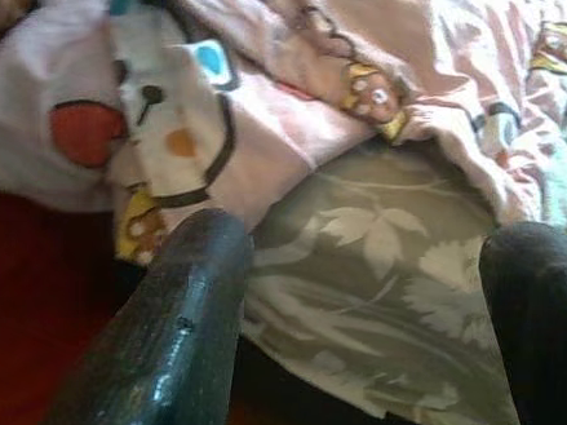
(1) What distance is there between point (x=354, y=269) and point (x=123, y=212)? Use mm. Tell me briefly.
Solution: It's about 197 millimetres.
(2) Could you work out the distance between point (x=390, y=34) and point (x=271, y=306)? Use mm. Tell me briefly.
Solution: Just about 273 millimetres.
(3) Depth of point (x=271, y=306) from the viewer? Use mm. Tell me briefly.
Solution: Estimated at 496 millimetres.
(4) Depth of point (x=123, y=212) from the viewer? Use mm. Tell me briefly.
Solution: 446 millimetres or so.
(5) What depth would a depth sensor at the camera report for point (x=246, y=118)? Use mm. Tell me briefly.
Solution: Somewhere near 412 millimetres.
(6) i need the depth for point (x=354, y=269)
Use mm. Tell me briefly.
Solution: 435 millimetres, roughly.
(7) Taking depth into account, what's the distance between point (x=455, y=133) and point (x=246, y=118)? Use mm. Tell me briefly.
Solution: About 162 millimetres.
